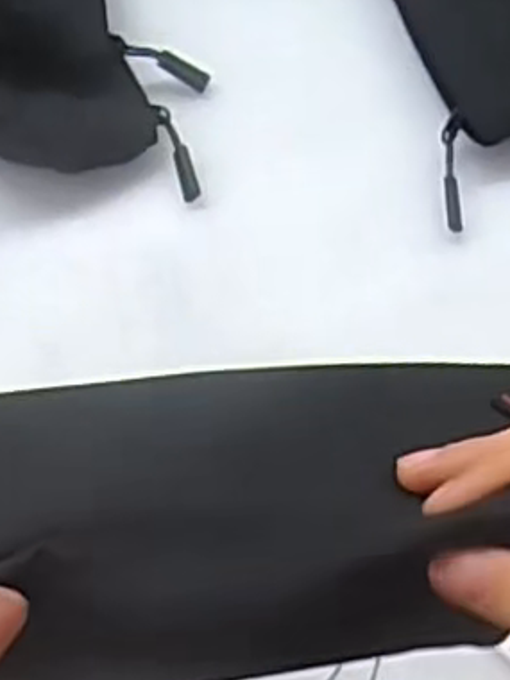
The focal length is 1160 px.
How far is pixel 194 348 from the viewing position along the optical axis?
50.3 cm

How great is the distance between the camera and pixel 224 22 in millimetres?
536

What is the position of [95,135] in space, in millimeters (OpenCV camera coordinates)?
(-66, -85, 498)

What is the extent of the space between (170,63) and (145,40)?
0.59 inches

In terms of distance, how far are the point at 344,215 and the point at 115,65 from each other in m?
0.12

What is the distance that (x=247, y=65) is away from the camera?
53.1 centimetres

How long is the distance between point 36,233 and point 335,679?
0.23m

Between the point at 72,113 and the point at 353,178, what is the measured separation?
121mm

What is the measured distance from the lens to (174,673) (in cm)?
26.5

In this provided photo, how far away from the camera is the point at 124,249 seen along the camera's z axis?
51.1 centimetres

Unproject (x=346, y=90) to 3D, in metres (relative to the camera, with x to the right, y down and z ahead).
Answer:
(0.041, -0.111, 0.523)

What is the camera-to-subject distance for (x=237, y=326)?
0.50 meters

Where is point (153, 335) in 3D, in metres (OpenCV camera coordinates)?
(-0.043, -0.002, 0.503)

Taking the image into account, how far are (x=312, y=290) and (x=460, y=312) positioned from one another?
6.4cm

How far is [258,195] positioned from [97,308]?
85 mm

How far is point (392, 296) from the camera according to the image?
1.629 feet

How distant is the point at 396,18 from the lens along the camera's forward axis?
0.53 metres

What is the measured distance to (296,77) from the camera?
1.732 ft
